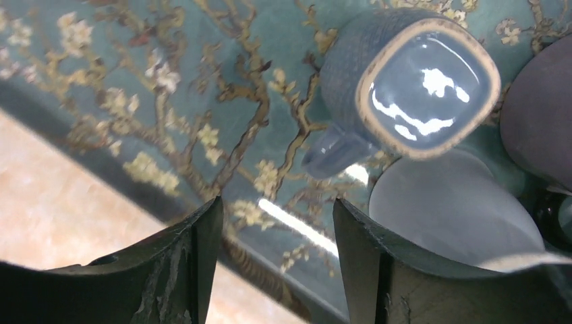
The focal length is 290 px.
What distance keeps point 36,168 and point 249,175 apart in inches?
7.17

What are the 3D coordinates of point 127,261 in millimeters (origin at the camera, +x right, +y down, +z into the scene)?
(-39, 24, 71)

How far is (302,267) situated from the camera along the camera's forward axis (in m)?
0.239

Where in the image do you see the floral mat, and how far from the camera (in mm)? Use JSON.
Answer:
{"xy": [135, 101], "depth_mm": 204}

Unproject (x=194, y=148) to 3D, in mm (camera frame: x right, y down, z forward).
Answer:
(-66, -11, 212)

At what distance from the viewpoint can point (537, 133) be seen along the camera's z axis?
0.506ft

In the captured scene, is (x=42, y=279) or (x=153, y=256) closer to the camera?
(x=42, y=279)

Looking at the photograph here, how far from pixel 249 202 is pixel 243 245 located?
0.041 meters

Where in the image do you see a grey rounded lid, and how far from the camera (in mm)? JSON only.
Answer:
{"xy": [452, 210], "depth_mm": 145}

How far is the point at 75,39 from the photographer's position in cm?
19.4

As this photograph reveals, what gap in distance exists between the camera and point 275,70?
18.6 centimetres

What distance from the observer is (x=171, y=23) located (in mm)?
183

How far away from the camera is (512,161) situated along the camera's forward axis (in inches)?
7.52

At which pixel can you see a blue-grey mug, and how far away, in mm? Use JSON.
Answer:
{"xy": [411, 81], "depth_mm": 97}

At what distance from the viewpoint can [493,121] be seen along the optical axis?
18.3cm

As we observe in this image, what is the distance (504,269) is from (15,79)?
0.313 metres

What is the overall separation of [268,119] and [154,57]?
8.6 centimetres

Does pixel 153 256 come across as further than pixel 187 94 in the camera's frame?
No

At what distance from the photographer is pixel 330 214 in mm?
218

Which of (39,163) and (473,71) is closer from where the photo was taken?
(473,71)
